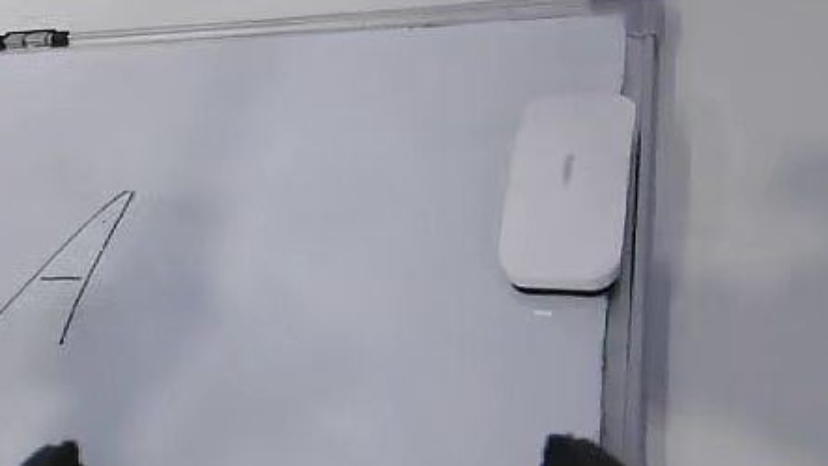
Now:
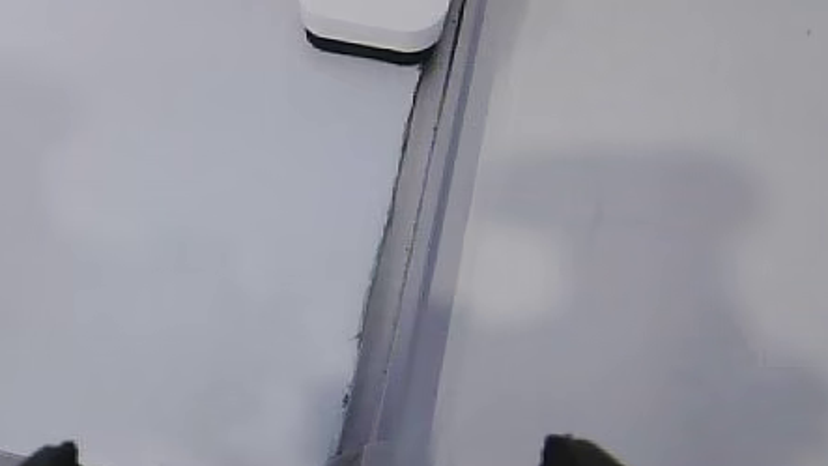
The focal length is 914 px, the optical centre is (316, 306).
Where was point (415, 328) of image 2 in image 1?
out of view
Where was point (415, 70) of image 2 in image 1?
[603, 299]
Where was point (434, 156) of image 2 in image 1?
[630, 368]
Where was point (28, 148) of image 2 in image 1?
[321, 402]
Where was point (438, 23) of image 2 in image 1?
[615, 266]
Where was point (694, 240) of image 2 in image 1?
out of view
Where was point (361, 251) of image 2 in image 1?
hidden
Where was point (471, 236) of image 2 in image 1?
[672, 430]
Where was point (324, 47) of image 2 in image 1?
[525, 292]
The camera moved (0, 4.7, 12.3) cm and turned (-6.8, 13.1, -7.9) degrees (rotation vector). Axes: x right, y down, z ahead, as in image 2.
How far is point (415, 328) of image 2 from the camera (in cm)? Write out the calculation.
In image 1: out of view, so can't triangulate
Depth ≈ 32.6 cm
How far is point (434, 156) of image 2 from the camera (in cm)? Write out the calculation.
In image 1: (630, 368)
Lens distortion: small
Without the rotation = (630, 368) rotated by (6.8, -13.1, 7.9) degrees = (406, 285)
Disparity in y = 285 − 156 = 129 px
Pixels from centre = 285 − 306 = -21 px
Depth = (focal length × move down − pixels from centre × move ahead) / disparity = (914 × 4.7 − (-21) × 12.3) / 129 = (4295.8 − (-258.3)) / 129 = 4554.1 / 129 = 35.3 cm
